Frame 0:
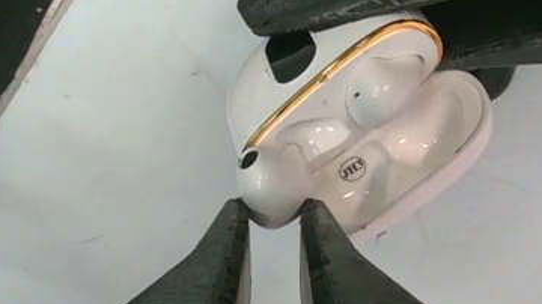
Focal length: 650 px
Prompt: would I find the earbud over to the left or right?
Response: right

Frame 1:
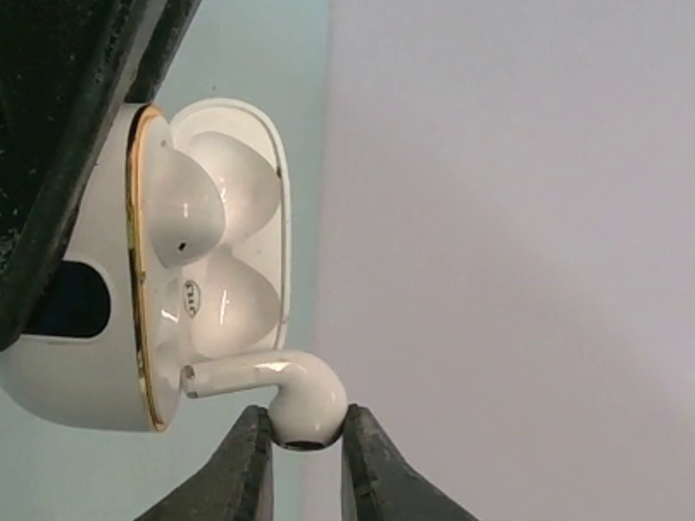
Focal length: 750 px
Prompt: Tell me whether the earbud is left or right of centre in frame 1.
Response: left

